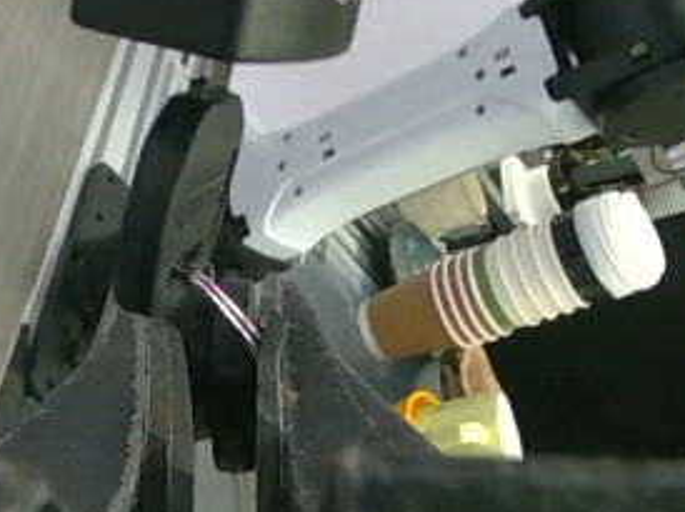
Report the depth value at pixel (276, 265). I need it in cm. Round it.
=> I'd estimate 58 cm.
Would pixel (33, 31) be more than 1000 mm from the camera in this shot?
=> No
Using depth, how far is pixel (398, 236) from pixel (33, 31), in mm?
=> About 547 mm apart.
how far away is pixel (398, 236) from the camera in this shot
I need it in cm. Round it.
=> Somewhere near 113 cm.
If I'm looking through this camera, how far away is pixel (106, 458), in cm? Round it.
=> Its depth is about 8 cm.
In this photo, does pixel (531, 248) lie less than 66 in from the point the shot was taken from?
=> Yes
